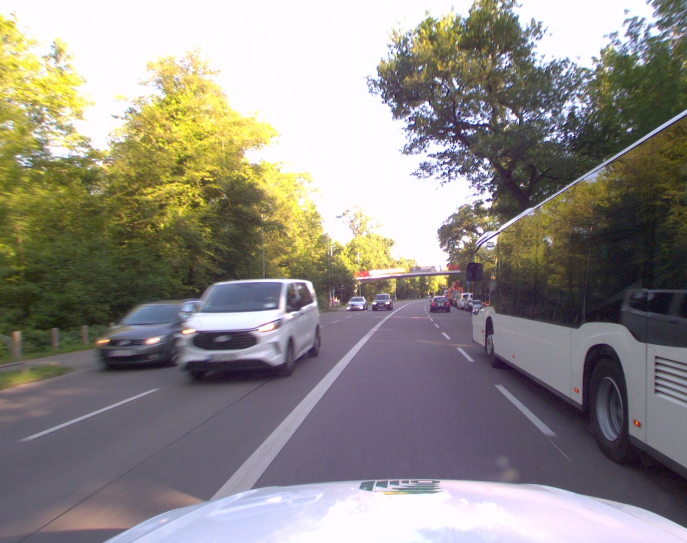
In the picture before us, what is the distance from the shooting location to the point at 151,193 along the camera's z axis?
2899 centimetres

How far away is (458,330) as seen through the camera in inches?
810

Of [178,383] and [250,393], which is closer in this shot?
[250,393]

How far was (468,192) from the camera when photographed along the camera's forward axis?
25.1 metres

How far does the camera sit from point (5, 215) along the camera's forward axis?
10.2 meters

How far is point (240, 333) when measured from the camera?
9803mm

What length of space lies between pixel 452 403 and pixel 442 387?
4.21 ft

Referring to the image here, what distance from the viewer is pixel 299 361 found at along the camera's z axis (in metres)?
10.4

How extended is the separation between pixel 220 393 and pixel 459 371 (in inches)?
178

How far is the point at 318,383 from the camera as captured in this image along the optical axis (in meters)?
8.62

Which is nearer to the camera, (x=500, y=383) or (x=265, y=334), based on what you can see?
(x=500, y=383)

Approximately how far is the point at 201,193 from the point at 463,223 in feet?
153

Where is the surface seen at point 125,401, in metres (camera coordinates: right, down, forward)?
(-3.31, 2.00, 7.91)

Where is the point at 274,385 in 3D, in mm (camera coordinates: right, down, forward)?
(-1171, 1972, 8712)

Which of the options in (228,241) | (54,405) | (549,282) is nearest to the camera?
(549,282)

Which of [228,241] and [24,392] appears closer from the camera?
[24,392]

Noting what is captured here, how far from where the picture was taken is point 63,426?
252 inches

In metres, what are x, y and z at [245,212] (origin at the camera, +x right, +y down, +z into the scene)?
(-6.39, -3.85, 34.07)

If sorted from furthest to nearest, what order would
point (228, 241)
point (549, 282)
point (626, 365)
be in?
point (228, 241)
point (549, 282)
point (626, 365)

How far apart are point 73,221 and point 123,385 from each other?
22863 millimetres

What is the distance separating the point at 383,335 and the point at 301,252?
42785 mm

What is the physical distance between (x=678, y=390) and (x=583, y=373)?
1.75 m

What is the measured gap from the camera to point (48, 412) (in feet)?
24.2
